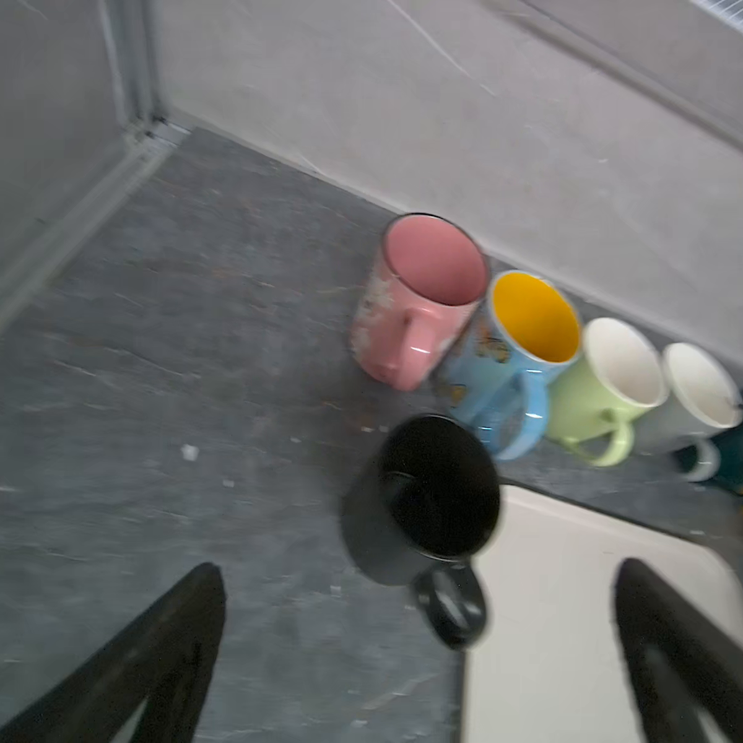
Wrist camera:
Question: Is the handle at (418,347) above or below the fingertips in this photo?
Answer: above

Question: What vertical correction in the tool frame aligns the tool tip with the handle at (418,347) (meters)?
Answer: down 0.03 meters

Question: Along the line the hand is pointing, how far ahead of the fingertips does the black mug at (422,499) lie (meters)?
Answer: 0.18 meters

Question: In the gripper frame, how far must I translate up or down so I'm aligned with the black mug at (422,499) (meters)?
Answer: down 0.15 meters

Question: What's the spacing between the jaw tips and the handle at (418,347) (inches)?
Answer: 7 inches

